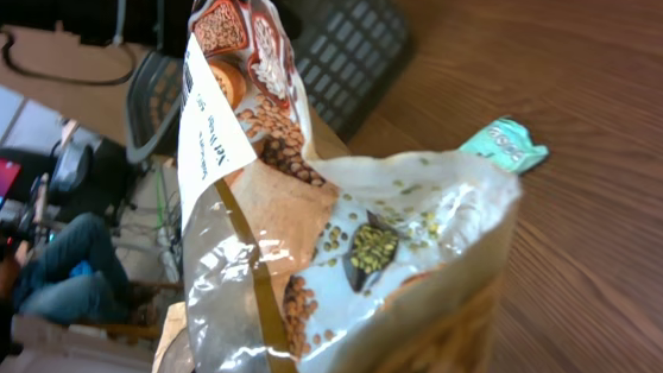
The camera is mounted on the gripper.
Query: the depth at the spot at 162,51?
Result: 27.0 centimeters
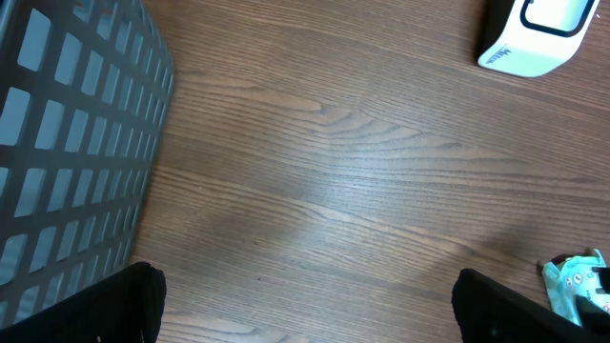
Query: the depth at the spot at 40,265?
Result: 18.8 centimeters
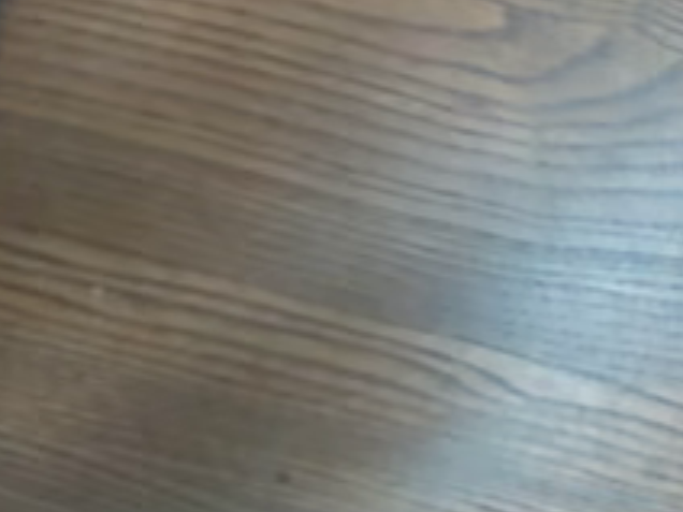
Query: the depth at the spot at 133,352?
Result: 38.6 centimeters
